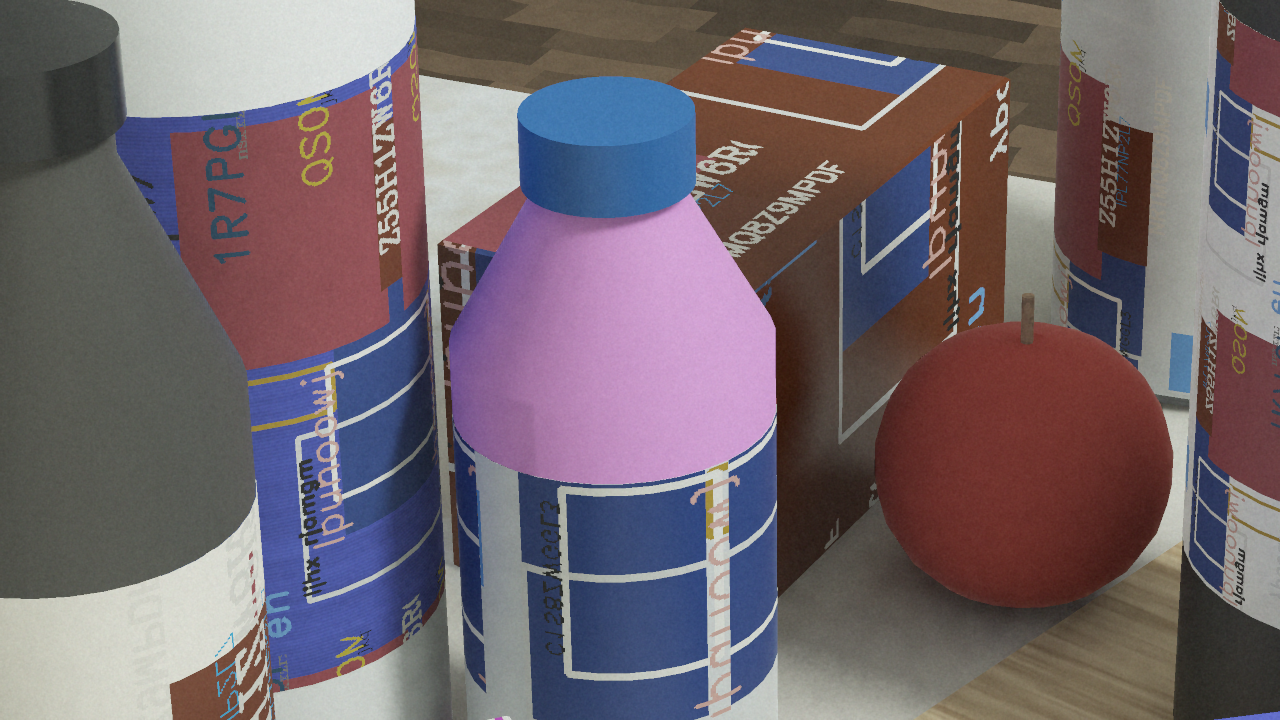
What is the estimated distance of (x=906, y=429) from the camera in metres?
0.702

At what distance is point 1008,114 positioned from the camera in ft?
2.553

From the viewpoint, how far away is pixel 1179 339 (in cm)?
78.5

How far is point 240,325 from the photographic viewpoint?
590 mm

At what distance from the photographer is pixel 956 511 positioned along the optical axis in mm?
693

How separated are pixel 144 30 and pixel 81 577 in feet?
0.325

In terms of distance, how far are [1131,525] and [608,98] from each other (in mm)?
158

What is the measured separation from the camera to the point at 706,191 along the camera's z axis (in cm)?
72.4

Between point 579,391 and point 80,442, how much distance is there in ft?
0.368

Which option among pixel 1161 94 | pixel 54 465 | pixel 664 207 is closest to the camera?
pixel 54 465

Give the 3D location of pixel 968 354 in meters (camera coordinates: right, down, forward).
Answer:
(0.065, -0.001, 0.703)

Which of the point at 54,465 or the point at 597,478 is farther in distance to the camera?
the point at 597,478

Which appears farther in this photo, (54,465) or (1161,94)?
(1161,94)

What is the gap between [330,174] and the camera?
58.7cm

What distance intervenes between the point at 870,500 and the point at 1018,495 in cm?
7.2

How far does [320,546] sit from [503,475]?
0.035 metres

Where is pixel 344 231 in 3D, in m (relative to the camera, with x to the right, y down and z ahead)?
(-0.049, -0.021, 0.593)

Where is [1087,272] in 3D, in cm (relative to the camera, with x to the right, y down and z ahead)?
(10.0, -2.0, 79.5)

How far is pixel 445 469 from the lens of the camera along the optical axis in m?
0.778

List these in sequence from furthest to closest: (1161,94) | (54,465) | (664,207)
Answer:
(1161,94), (664,207), (54,465)

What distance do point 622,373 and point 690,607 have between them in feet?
0.153

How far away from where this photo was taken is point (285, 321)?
593 millimetres
